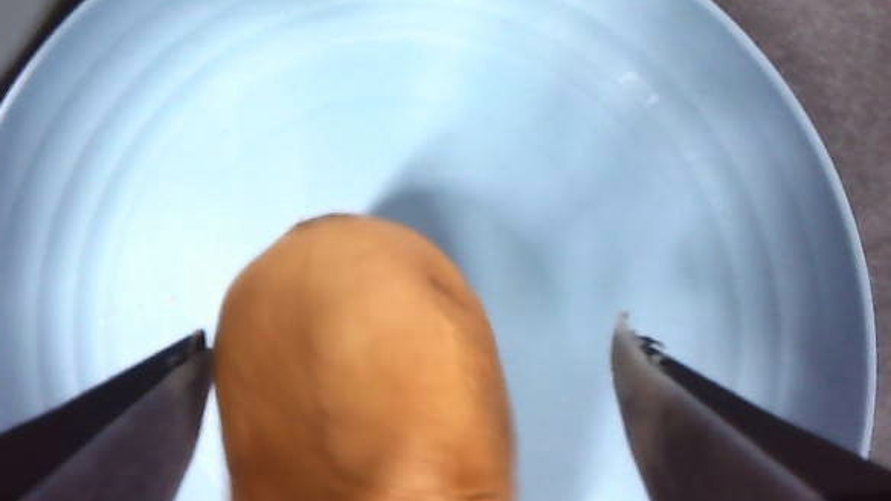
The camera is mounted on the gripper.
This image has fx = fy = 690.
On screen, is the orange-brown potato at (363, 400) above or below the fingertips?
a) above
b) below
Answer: b
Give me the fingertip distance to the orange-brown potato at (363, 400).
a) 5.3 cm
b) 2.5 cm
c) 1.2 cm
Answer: b
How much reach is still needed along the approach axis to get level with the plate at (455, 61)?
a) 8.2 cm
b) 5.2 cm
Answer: b
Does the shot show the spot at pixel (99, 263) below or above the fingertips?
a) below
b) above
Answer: b
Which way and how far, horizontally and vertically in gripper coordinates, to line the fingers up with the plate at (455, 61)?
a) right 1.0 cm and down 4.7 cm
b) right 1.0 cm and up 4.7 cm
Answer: b
